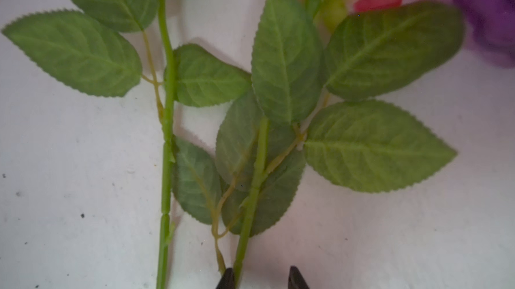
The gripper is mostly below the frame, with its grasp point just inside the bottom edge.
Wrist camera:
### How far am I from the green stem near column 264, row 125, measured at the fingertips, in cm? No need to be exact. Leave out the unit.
7

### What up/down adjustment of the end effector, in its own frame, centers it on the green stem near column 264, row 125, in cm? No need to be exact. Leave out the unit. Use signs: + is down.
-6

